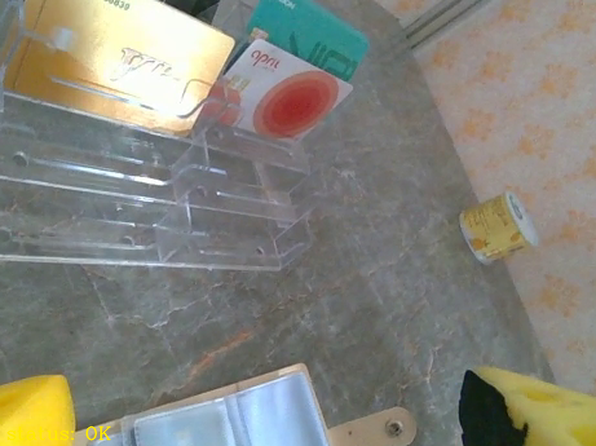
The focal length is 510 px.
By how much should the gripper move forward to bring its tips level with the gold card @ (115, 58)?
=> 147mm
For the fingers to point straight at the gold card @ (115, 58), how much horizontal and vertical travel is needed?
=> 64mm to the left, then 36mm up
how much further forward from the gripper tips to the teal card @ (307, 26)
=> 220mm
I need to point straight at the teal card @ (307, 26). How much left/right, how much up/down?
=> 19mm to the right, then 41mm up
